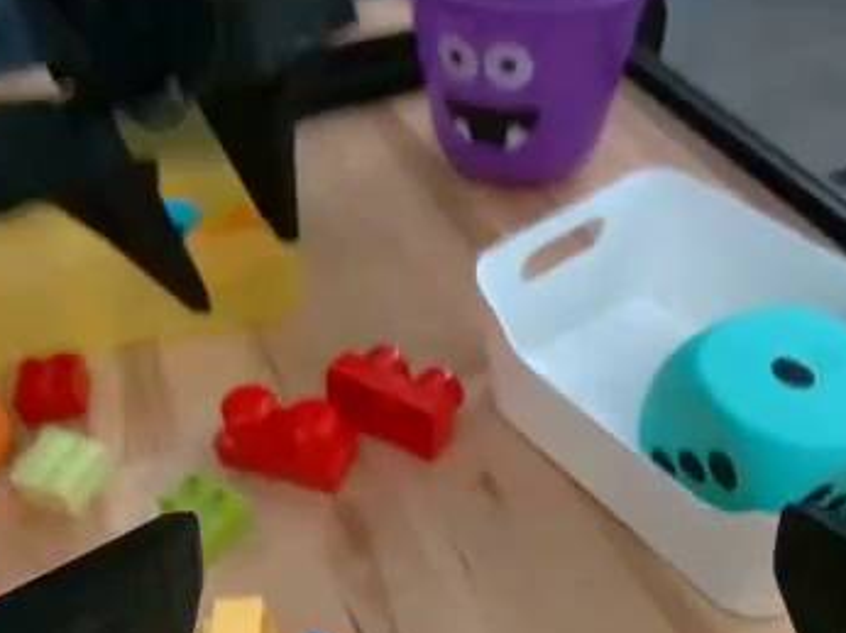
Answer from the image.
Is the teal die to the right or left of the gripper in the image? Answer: right
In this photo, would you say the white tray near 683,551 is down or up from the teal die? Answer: down
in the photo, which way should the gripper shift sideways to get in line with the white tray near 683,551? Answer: right
